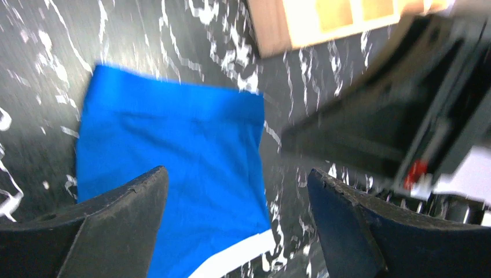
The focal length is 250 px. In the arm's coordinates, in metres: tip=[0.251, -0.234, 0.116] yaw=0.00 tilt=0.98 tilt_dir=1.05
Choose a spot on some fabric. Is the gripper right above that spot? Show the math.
Fabric: at (186, 127)
Where the gripper would land: (174, 154)
Offset right in the picture: about 0.012 m
Offset up in the picture: about 0.023 m
Picture right, in the arm's axes = (cos(yaw), sin(yaw)) = (cos(0.00), sin(0.00)) = (1.000, 0.000)
Picture up, in the arm's axes = (-sin(yaw), cos(yaw)) = (0.000, 1.000)
Move = offset right * picture right + offset up * picture up = 0.012 * (1.000, 0.000) + 0.023 * (0.000, 1.000) = (0.012, 0.023) m
New position = tip + move = (0.251, -0.234) + (0.012, 0.023) = (0.263, -0.211) m
Length of the move = sqrt(0.012^2 + 0.023^2) = 0.026 m
Lined up (within 0.02 m)? 0.026 >= 0.02, so no
